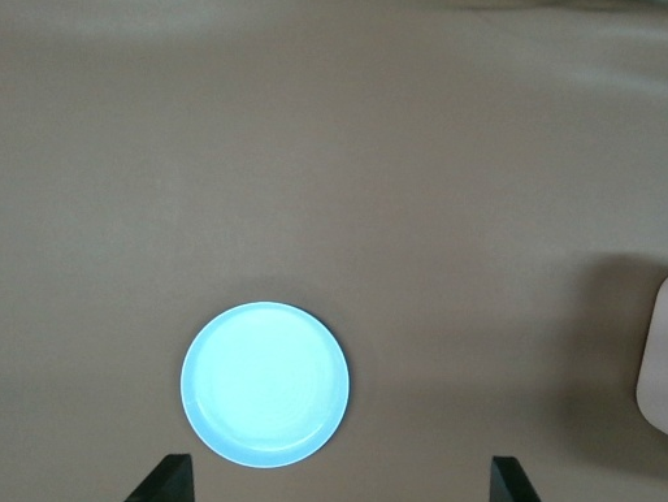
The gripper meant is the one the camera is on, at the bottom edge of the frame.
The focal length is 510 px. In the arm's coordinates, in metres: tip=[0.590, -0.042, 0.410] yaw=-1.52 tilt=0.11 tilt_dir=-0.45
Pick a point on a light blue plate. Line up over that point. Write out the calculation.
Light blue plate: at (263, 372)
Spot straight below the gripper: (346, 352)
Gap right in the image ≈ -0.095 m
Gap up in the image ≈ -0.020 m
Image right, in the arm's axes = (cos(yaw), sin(yaw)) = (cos(-1.52), sin(-1.52)) = (0.051, -0.999)
Image up, in the arm's axes = (-sin(yaw), cos(yaw)) = (0.999, 0.051)
Move = gap right · image right + gap up · image up = -0.095 · (0.051, -0.999) + (-0.020) · (0.999, 0.051) = (-0.025, 0.094) m
Goal = tip + move = (0.590, -0.042) + (-0.025, 0.094) = (0.565, 0.052) m
Distance to move = √((-0.025)² + 0.094²) = 0.097 m
Already lined up (within 0.02 m)? 0.097 ≥ 0.02, so no
